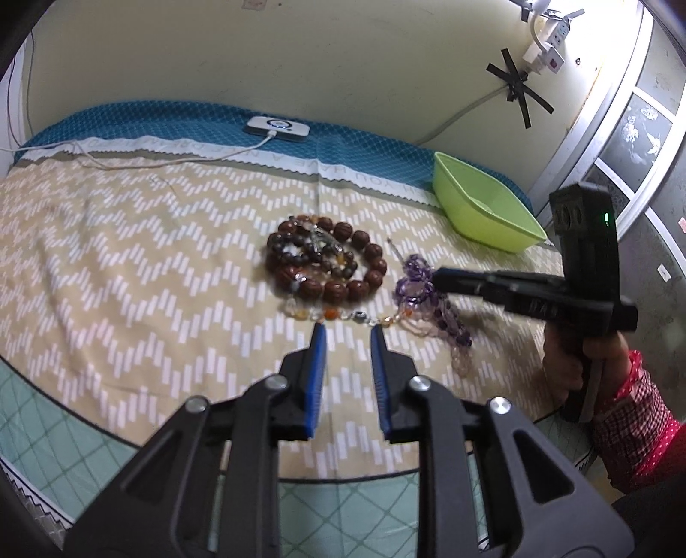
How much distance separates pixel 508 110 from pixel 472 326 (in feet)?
1.63

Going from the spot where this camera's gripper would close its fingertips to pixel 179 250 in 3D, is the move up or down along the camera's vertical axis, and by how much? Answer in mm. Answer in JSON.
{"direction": "up", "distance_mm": 53}

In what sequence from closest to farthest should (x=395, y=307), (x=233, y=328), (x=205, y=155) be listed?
(x=233, y=328) < (x=395, y=307) < (x=205, y=155)

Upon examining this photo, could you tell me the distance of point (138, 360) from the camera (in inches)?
4.61

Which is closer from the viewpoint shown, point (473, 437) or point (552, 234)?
point (473, 437)

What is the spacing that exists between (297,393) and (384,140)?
1.521ft

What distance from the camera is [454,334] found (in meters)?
0.21

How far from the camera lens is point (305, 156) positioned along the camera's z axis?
331mm

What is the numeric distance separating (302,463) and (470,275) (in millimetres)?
176

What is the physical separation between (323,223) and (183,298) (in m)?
0.13

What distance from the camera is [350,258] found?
0.712ft

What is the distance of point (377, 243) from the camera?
0.25 meters

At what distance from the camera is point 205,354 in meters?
0.14

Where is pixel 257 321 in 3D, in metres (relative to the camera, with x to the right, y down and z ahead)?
(-0.057, 0.031, 0.164)

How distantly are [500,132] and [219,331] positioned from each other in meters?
0.62

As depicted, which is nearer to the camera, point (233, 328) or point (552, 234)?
point (233, 328)

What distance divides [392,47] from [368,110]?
130 mm

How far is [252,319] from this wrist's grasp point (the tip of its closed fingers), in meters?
0.07

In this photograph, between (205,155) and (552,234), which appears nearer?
(205,155)

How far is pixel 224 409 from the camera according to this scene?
0.07 metres

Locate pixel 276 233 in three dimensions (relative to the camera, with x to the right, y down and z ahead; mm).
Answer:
(-56, -33, 206)

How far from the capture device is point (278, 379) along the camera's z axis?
7.5cm

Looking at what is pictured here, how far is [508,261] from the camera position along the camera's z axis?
0.32 m

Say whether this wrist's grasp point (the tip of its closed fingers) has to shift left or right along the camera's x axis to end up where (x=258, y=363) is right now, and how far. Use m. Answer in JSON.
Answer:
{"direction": "left", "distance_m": 0.052}

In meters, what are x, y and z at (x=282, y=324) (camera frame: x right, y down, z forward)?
(-0.042, 0.033, 0.169)

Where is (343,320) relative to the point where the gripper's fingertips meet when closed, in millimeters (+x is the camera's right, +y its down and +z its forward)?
(-2, -2, 56)

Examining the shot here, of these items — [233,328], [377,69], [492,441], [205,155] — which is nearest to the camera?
[492,441]
